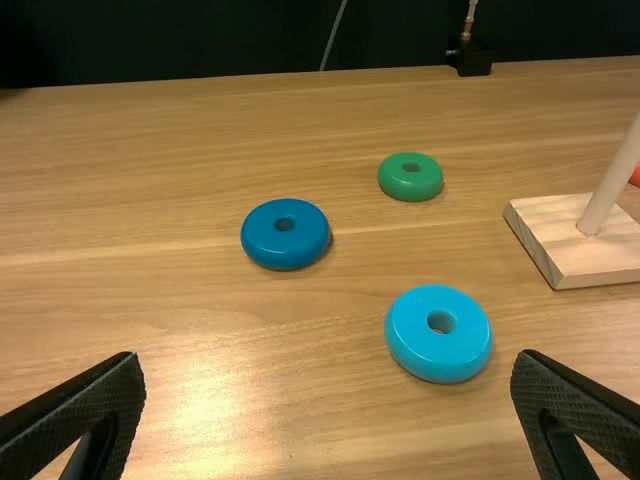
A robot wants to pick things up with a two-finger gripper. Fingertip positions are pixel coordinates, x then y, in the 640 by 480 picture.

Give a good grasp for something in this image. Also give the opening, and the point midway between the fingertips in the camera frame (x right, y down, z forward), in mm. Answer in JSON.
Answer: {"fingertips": [[366, 176], [453, 187]], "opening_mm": 79, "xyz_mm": [78, -51, 356]}

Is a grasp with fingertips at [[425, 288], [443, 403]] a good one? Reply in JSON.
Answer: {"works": true}

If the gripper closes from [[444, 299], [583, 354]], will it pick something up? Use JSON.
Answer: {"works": false, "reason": "finger_hits_object"}

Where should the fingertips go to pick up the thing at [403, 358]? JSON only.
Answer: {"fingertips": [[370, 315], [507, 366]]}

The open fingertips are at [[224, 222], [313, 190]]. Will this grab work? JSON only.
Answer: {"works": false, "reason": "misses"}

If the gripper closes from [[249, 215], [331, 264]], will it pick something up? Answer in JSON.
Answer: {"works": true}

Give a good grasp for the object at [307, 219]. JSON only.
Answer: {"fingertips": [[228, 246], [342, 233]]}

